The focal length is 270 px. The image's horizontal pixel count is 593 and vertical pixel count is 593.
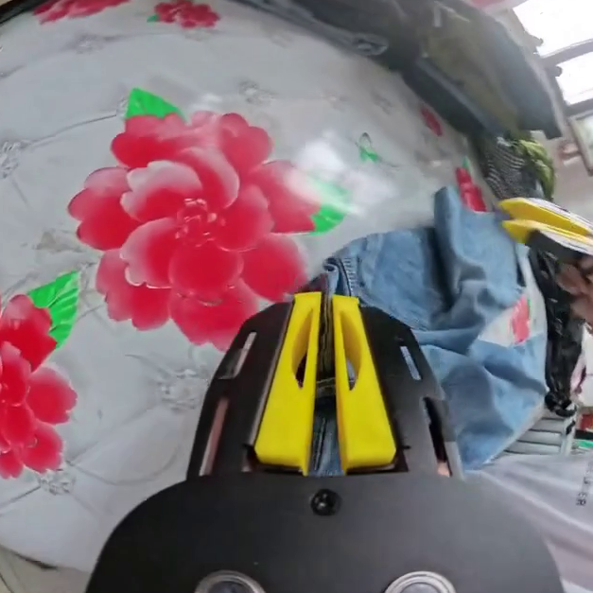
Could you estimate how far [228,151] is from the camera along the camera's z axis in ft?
0.735

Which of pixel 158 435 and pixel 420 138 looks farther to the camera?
pixel 420 138

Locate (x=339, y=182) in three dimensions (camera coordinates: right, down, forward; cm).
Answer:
(4.7, -13.2, 28.8)

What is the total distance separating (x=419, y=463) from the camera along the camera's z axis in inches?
2.16

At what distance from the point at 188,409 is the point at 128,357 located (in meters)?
0.059

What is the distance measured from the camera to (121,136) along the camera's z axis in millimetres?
177

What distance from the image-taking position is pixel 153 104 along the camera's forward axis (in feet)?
0.624

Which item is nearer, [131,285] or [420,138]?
[131,285]

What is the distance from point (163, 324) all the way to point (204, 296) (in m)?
0.039

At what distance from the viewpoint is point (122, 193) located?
17.8 cm

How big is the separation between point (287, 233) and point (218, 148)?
0.340 ft

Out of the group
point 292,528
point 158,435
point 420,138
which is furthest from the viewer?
point 420,138

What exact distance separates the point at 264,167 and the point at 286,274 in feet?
0.350

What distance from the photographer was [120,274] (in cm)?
17.5

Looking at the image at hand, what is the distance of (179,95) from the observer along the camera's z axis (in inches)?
7.97

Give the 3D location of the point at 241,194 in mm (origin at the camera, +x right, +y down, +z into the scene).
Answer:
(-51, -91, 227)

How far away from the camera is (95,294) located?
164 mm

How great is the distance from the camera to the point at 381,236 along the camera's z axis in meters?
0.309

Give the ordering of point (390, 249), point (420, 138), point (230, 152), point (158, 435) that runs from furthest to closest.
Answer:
point (420, 138), point (390, 249), point (230, 152), point (158, 435)

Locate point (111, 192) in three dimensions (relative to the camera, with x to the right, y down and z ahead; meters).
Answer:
(-0.147, -0.079, 0.173)

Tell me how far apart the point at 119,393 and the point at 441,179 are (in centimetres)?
56.1

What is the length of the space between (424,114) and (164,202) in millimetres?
540

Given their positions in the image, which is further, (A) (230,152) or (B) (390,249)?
(B) (390,249)
